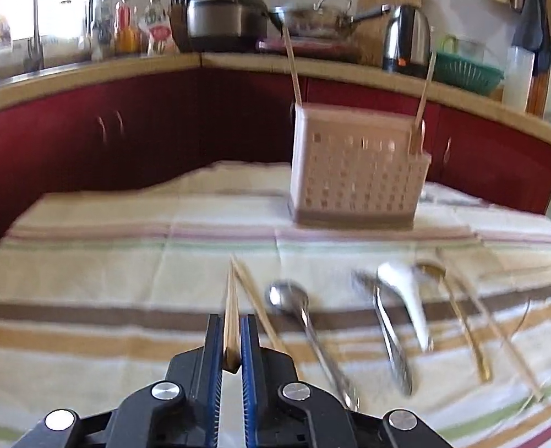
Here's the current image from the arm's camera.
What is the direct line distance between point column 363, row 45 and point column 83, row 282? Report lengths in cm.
Approx. 126.9 cm
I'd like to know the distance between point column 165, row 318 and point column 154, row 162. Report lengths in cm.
Approx. 72.1 cm
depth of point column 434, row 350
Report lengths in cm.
Approx. 26.9 cm
